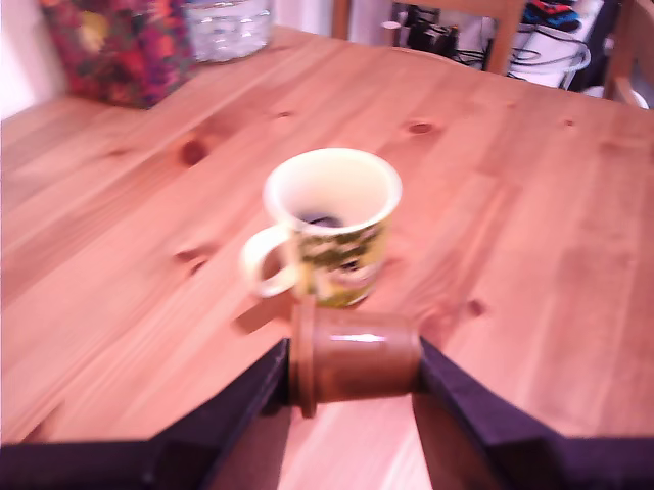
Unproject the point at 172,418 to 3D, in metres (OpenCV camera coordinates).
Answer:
(-0.092, 0.099, 0.270)

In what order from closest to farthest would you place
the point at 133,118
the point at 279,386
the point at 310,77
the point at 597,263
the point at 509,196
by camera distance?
1. the point at 279,386
2. the point at 597,263
3. the point at 509,196
4. the point at 133,118
5. the point at 310,77

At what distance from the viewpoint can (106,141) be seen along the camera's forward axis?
47.0 centimetres

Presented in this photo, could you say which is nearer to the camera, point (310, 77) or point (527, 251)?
point (527, 251)

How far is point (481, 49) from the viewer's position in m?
1.22

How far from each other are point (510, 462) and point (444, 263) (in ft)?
0.97

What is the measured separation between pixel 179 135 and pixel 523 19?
1295 millimetres

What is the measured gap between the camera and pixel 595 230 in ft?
1.23

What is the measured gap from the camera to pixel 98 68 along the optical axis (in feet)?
1.62

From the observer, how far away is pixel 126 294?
0.33 m

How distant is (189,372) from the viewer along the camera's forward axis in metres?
0.29

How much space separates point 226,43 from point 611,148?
0.46 metres

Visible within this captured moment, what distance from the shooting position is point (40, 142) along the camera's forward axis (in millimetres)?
470

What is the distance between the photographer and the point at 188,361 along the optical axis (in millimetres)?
295

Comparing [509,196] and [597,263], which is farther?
[509,196]

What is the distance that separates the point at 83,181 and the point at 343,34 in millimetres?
600

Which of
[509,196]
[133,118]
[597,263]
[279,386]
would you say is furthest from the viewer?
[133,118]

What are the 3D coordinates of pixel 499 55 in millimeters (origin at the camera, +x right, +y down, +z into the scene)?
(281, -322, 771)

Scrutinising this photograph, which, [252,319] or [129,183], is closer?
[252,319]

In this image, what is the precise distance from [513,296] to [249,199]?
22.9 centimetres

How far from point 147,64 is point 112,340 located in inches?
12.28

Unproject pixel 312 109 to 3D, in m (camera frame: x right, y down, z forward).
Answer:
(-0.020, -0.155, 0.513)

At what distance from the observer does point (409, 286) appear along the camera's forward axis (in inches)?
13.22
